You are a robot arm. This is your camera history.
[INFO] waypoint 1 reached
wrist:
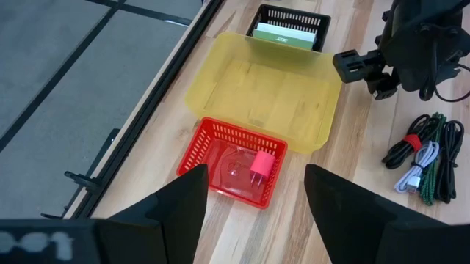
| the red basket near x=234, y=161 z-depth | 433 mm |
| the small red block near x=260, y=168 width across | 32 mm |
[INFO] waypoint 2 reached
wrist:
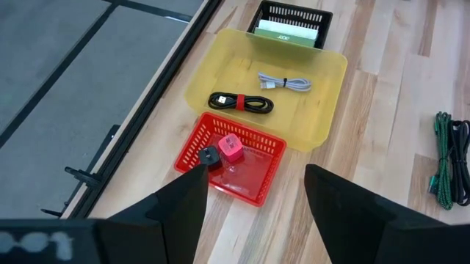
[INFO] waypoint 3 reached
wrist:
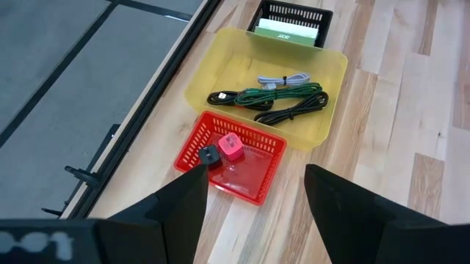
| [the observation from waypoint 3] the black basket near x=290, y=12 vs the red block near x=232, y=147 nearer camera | the red block |
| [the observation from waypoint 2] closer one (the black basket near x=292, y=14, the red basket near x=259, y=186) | the red basket |
